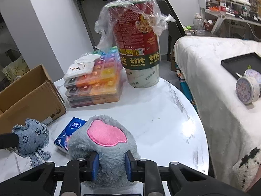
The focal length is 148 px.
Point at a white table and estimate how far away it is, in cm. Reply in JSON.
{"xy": [164, 121], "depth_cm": 27.0}
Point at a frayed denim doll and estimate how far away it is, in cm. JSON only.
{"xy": [33, 139], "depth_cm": 19.2}
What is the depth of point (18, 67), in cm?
93.0
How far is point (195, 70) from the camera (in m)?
0.844
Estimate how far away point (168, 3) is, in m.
0.935
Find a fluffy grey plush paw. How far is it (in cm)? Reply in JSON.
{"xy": [106, 145], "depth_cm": 13.6}
